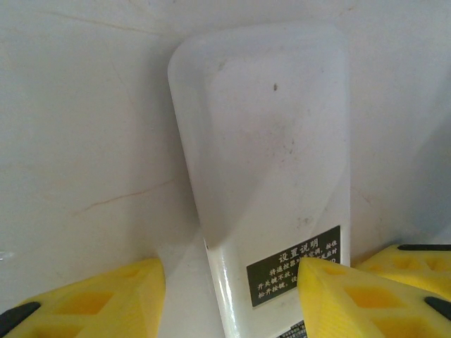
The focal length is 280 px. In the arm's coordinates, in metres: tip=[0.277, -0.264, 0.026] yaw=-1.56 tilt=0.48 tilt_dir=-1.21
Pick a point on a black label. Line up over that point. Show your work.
Black label: at (271, 276)
Where the gripper would land: (230, 271)
Error right in the image ≈ 0.009 m
Error up in the image ≈ 0.002 m
Image right, in the arm's axes = (cos(yaw), sin(yaw)) = (cos(-1.56), sin(-1.56)) = (0.011, -1.000)
Image up, in the arm's axes = (-sin(yaw), cos(yaw)) = (1.000, 0.011)
Move = error right × image right + error up × image up = 0.009 × (0.011, -1.000) + 0.002 × (1.000, 0.011) = (0.002, -0.009) m
Target = tip + move = (0.277, -0.264) + (0.002, -0.009) = (0.279, -0.273) m
Length of the move = √(0.002² + (-0.009)²) = 0.009 m
Lined up already (within 0.02 m)? 0.009 < 0.02, so yes
